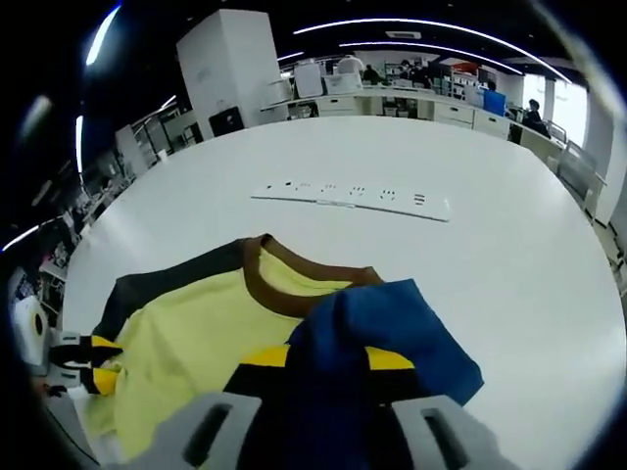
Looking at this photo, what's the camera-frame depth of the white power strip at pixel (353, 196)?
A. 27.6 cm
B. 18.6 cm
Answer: A
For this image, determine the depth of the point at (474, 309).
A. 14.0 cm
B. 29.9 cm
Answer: A
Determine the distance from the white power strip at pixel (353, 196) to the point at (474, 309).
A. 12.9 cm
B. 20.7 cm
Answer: B
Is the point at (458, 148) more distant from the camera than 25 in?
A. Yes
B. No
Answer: B
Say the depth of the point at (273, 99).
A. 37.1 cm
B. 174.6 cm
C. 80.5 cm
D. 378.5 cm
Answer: B
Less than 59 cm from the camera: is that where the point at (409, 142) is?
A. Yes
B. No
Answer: A
